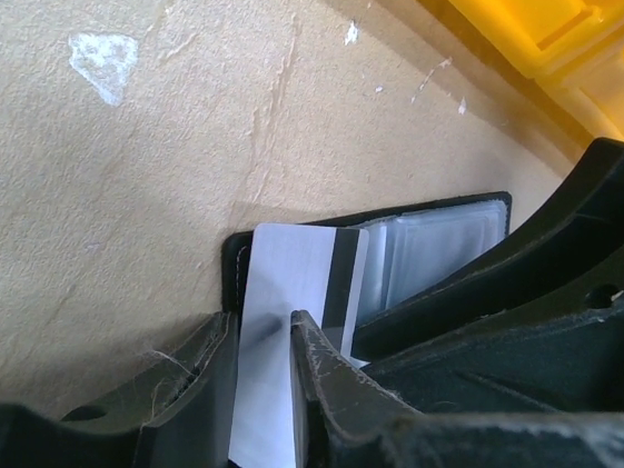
Q: Quick one: the spot at (337, 377) nearer the lens than the spot at (610, 362)?
a. No
b. Yes
A: b.
Q: From where the camera stands, is the spot at (280, 82) or the spot at (357, 244) closer?
a. the spot at (280, 82)
b. the spot at (357, 244)
A: a.
Q: Along the viewing direction, how far away is the spot at (226, 254)?
a. 7.8 centimetres
b. 2.2 centimetres
c. 4.1 centimetres
d. 14.6 centimetres
A: d.
Q: Checking: how far is the spot at (157, 392) from my camera right now?
a. 4.4 centimetres
b. 7.9 centimetres
c. 14.2 centimetres
d. 25.5 centimetres
A: b.
Q: the depth at the spot at (407, 113)?
a. 11.1 centimetres
b. 18.9 centimetres
A: b.
